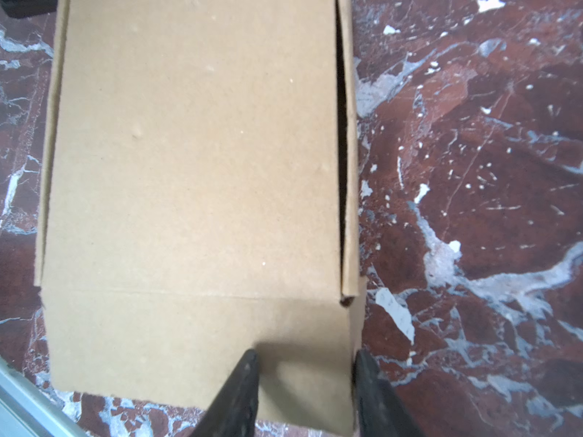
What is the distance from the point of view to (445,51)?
12.9cm

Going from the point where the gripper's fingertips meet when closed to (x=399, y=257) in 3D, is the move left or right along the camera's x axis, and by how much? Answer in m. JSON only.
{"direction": "right", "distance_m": 0.052}

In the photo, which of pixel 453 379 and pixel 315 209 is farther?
pixel 453 379

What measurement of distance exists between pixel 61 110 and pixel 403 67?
0.179 meters

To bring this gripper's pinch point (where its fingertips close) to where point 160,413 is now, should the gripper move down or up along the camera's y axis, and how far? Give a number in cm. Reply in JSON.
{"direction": "down", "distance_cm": 6.2}

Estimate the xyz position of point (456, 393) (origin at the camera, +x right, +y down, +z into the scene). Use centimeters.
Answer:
(7.7, 7.7, 11.1)

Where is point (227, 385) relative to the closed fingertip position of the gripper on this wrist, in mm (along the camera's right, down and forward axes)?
(-23, -4, -19)

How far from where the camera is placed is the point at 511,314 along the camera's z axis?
108 millimetres

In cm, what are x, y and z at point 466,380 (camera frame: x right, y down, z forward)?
(8.2, 7.1, 11.0)

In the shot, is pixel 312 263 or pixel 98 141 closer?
pixel 312 263

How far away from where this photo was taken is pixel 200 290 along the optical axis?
0.097 metres

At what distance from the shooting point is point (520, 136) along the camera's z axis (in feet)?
0.374

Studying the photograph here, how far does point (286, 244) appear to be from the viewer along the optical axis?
0.088 meters

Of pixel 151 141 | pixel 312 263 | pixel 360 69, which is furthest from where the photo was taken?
pixel 360 69

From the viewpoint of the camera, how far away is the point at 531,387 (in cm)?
10.3

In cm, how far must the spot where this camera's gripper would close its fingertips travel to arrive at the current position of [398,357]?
5.8

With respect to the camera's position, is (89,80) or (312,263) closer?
(312,263)

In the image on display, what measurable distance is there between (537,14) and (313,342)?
180 mm

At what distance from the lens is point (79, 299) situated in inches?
4.52

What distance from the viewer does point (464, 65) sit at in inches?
4.93

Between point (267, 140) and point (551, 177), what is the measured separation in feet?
0.429

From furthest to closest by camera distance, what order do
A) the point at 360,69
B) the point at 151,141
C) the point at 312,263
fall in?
the point at 360,69, the point at 151,141, the point at 312,263

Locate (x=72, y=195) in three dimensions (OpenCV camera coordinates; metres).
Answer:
(-0.101, -0.010, 0.119)

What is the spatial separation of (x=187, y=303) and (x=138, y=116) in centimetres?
8.0

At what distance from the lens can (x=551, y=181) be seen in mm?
108

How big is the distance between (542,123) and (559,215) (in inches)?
1.63

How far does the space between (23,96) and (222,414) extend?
31.5 cm
